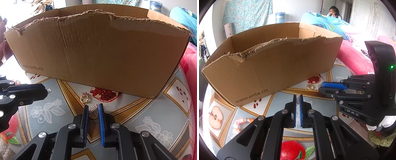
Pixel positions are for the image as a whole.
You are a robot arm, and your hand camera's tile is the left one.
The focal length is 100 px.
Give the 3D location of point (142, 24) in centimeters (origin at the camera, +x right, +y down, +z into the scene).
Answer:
(3.9, -4.8, 6.9)

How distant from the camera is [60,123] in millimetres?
114

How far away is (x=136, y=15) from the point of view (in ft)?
0.723

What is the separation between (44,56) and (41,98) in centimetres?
6.6

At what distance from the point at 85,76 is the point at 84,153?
0.105 meters

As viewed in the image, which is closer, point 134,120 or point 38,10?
point 134,120

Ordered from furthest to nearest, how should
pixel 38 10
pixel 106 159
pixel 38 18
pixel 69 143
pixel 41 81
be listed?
pixel 38 10 > pixel 38 18 > pixel 41 81 > pixel 106 159 > pixel 69 143

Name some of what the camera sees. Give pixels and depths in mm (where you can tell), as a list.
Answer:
- fruit-patterned tablecloth [149, 114]: 121 mm
- silver rhinestone earring [93, 107]: 133 mm
- gold ring [84, 98]
- torn cardboard box [101, 50]: 102 mm

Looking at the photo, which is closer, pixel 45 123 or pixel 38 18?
pixel 45 123

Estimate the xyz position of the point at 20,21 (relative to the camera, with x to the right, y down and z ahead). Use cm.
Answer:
(-195.5, -153.8, 155.1)

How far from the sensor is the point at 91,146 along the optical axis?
0.313 ft

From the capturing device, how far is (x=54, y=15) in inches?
9.71

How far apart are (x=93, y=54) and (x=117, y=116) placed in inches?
3.37

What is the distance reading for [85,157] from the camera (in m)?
0.086

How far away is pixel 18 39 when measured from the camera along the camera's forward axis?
0.379 ft

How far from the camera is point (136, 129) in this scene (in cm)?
10.8

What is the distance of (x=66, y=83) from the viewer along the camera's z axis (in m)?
0.163

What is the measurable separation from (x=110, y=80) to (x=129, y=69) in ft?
0.106
